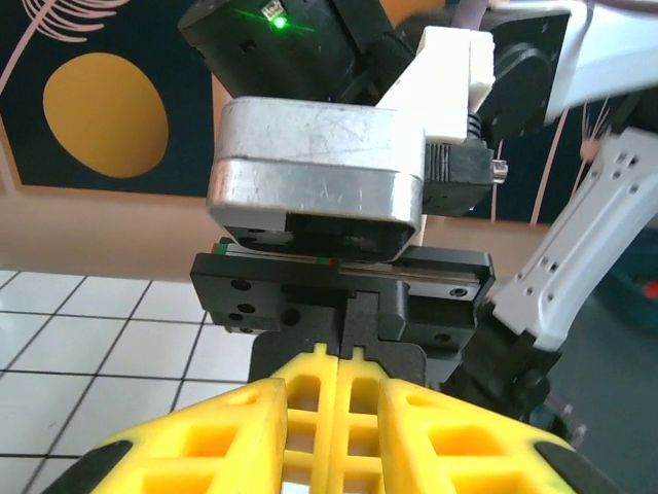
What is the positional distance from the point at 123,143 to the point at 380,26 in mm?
560

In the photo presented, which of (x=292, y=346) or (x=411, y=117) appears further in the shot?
(x=292, y=346)

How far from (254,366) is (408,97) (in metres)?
0.08

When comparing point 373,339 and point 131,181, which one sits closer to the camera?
point 373,339

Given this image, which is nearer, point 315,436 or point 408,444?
point 408,444

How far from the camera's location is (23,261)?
706mm

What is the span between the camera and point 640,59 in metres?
0.24

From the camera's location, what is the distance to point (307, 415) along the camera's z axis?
114 millimetres

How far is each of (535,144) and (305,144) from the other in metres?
0.66

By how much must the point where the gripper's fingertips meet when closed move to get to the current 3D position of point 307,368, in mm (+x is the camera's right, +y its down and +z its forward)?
(-7, 1, 24)

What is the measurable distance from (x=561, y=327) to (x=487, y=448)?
348mm

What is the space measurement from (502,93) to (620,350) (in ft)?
1.95

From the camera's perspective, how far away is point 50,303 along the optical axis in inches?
22.34

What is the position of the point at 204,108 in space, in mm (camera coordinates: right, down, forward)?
(-180, -206, 594)

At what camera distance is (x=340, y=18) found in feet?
0.53

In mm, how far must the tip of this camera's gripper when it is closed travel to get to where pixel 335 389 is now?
24

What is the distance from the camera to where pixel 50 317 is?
0.54 metres

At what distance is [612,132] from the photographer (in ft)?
1.15

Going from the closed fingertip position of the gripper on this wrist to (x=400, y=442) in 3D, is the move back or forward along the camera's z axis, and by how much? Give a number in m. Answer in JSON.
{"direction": "back", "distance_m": 0.024}

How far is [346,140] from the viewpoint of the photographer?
7.5 centimetres

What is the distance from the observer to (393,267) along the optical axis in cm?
14.0

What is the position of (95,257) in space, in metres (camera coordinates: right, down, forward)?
(-0.404, 0.015, 0.704)

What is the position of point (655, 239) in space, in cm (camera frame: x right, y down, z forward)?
(64.3, -2.0, 78.8)

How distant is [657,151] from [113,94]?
2.109 ft

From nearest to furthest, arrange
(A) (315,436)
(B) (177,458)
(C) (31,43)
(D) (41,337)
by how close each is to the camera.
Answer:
(B) (177,458), (A) (315,436), (D) (41,337), (C) (31,43)

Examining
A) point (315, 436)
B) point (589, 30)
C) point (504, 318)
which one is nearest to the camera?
point (315, 436)

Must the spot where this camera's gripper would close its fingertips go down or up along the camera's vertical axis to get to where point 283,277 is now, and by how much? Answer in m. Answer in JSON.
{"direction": "up", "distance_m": 0.025}
